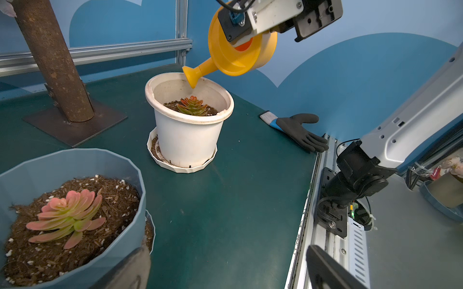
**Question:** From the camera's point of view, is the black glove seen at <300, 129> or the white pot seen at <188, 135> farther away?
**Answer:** the black glove

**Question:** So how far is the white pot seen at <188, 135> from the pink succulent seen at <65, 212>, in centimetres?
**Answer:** approx. 18.1 cm

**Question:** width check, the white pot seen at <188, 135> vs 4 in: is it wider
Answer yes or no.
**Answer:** yes

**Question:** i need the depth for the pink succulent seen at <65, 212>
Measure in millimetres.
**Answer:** approx. 166 mm

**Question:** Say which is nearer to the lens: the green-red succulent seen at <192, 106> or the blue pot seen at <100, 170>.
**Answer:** the blue pot

